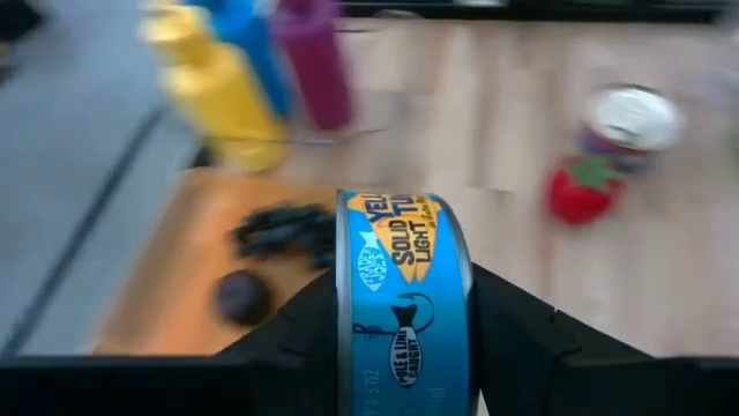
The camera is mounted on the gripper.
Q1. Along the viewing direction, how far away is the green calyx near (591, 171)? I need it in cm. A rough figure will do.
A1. 33 cm.

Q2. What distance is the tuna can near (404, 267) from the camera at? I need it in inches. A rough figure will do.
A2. 3 in.

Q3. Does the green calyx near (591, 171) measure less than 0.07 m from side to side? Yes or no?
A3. Yes.

